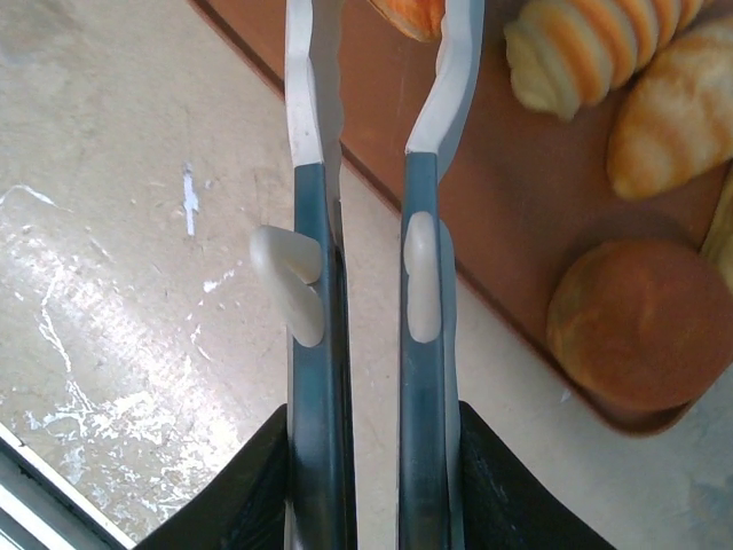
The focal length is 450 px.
The round bun near 636,322: more than 48 cm from the lens or not? (yes/no) no
distance from the round bun near 636,322 to the point at 34,170? 31.1 cm
Tell me the distance from the viewpoint to the point at 34,170. 22.8 cm
What's the distance from my viewpoint to the point at 583,328? 22.7 cm
